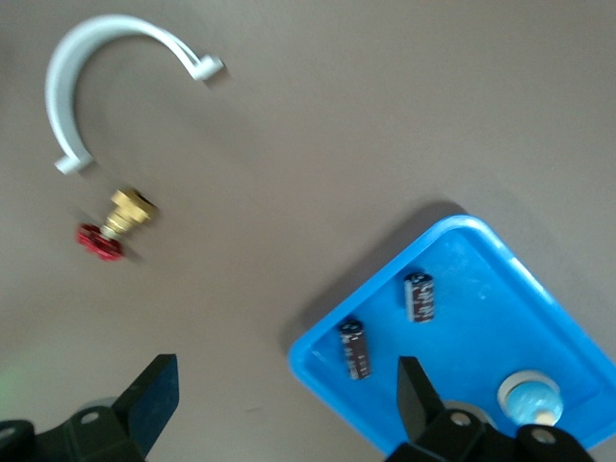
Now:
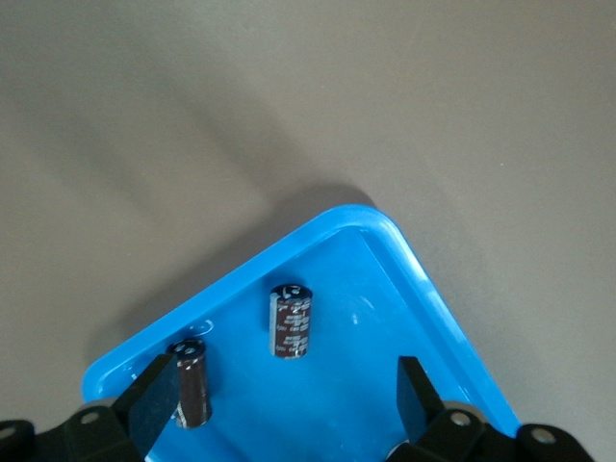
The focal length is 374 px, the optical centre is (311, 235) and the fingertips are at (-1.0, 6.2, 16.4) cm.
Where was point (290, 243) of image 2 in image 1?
[413, 249]
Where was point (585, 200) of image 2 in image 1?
out of view
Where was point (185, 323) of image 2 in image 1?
[347, 313]
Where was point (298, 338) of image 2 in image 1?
[428, 307]
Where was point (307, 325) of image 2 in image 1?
[432, 298]
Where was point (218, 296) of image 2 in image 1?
[367, 292]
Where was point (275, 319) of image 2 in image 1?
[411, 297]
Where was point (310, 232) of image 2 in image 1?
[429, 238]
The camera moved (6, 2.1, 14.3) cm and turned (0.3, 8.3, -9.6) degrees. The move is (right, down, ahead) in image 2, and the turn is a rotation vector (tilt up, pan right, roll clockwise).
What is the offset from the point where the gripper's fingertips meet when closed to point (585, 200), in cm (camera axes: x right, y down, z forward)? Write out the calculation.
In image 1: out of view, so can't triangulate
Depth ≈ 26.4 cm
Right of the camera ≈ 19.6 cm
Down from the camera ≈ -2.5 cm
Offset = (right, down, depth) - fingertips = (19.6, -2.5, 26.4) - (-1.0, 6.2, 16.4) = (20.6, -8.7, 10.0) cm
Between the fingers? no
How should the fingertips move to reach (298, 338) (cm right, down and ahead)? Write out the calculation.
In image 1: (428, 307)
Lens distortion: small
With the camera's turn undone = (428, 307) rotated by (-0.3, -8.3, 9.6) degrees = (358, 320)
Disparity in x = 358 - 298 = 60 px
Pixels from centre = 358 - 311 = 47 px
Depth = (focal length · move right - pixels from centre · move ahead) / disparity = (374 · 6 - 47 · 14.3) / 60 = (2244 - 672.1) / 60 = 1571.9 / 60 = 26.2 cm
Right of the camera = (x - centre x) · depth / focal length = (298 - 311) · 26.2 / 374 = -0.9 cm
Down from the camera = (y - centre y) · depth / focal length = (338 - 235) · 26.2 / 374 = 7.2 cm
Offset = (right, down, depth) - fingertips = (-0.9, 7.2, 26.2) - (-1.0, 6.2, 16.4) = (0.1, 1.0, 9.8) cm
Between the fingers? no
